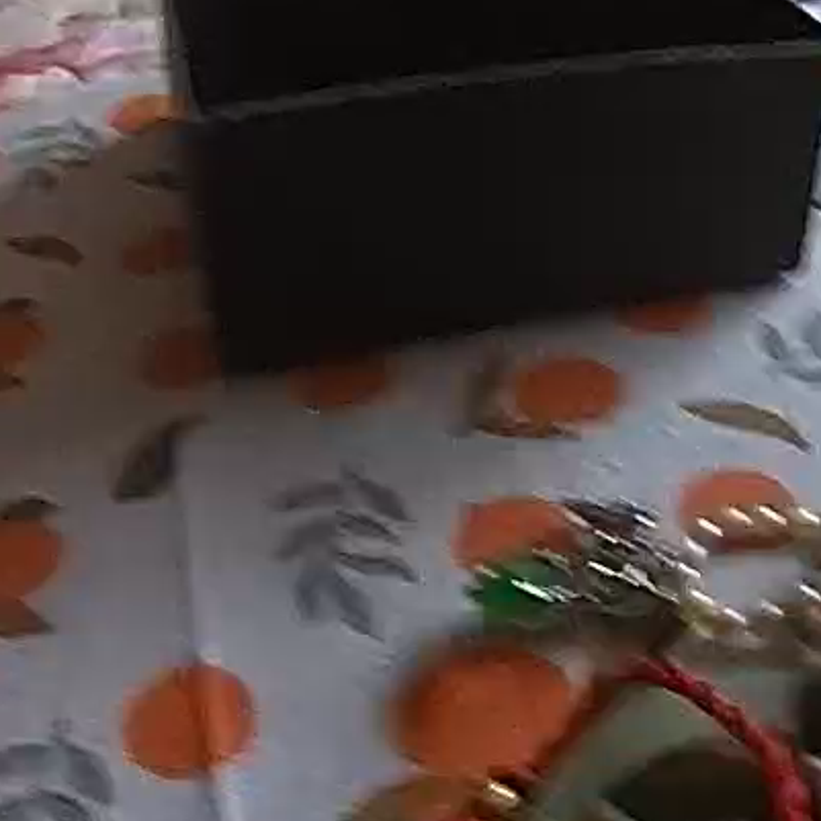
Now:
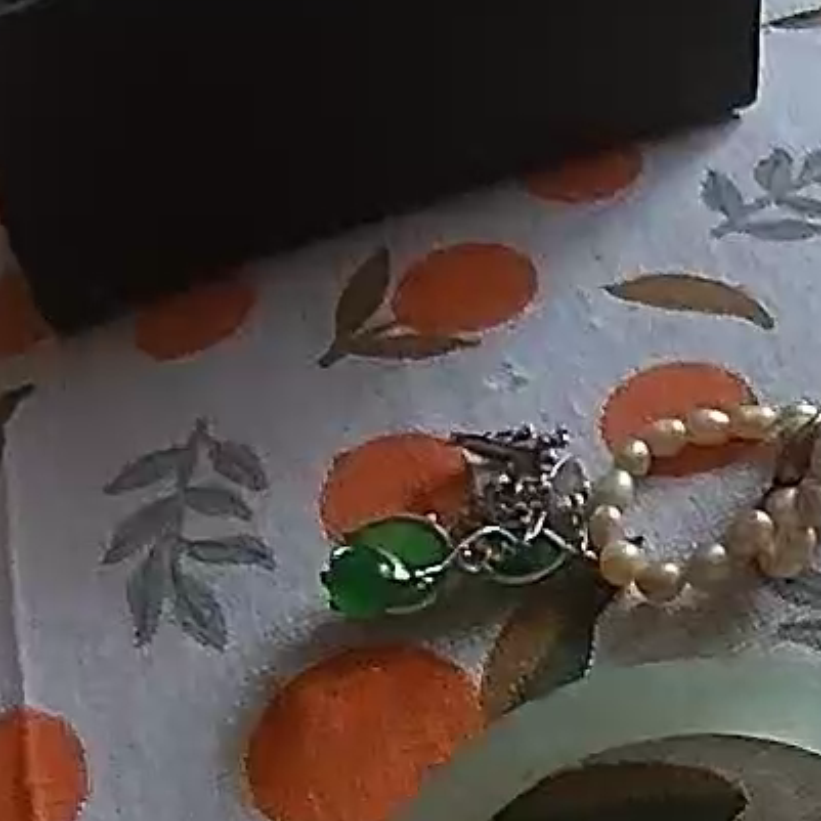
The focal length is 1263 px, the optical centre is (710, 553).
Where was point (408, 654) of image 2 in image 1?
[525, 657]
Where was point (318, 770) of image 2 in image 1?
[454, 733]
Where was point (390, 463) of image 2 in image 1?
[512, 517]
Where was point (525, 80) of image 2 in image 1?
[632, 233]
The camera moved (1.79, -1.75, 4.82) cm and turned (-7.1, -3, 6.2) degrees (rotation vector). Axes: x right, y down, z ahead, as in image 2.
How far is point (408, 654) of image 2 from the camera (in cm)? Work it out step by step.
In image 1: (525, 657)
Lens distortion: small
With the camera's turn undone = (525, 657) rotated by (7.1, 3, -6.2) degrees = (596, 516)
Parallax in x = 596 − 408 = 188 px
Pixels from centre = 596 − 710 = -114 px
Depth = (focal length × move right − pixels from centre × move ahead) ÷ parallax = (1263 × 1.79 − (-114) × 4.82) ÷ 188 = (2260.77 − (-549.48)) ÷ 188 = 2810.25 ÷ 188 = 14.9 cm
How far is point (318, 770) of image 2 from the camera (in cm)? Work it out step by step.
In image 1: (454, 733)
Lens distortion: too large to triangulate
Estimated depth ≈ 13.5 cm
